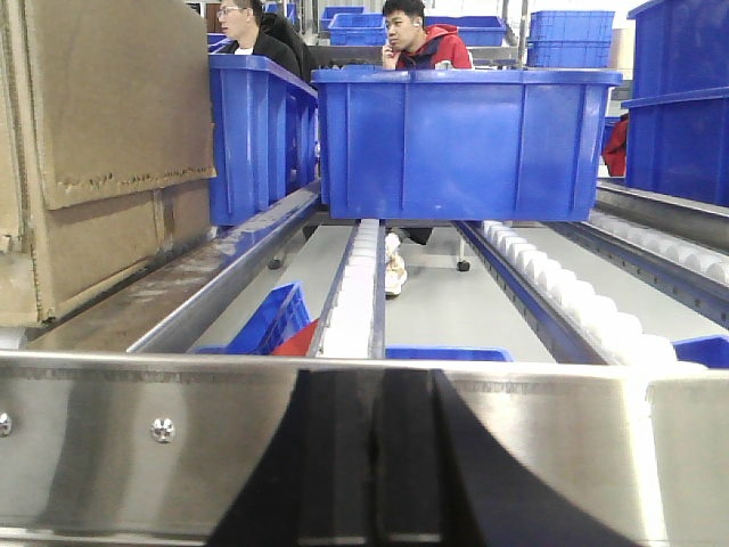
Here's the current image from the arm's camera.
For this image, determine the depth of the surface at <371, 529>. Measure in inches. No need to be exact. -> 3 inches
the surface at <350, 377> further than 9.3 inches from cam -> no
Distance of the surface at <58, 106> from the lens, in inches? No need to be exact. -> 11 inches
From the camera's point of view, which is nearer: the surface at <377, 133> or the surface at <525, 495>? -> the surface at <525, 495>
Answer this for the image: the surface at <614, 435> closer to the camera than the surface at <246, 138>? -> yes
